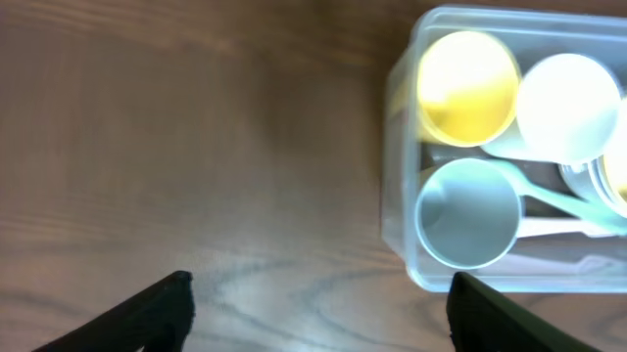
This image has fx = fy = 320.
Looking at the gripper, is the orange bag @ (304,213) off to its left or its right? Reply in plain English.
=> The camera can't see the orange bag from here.
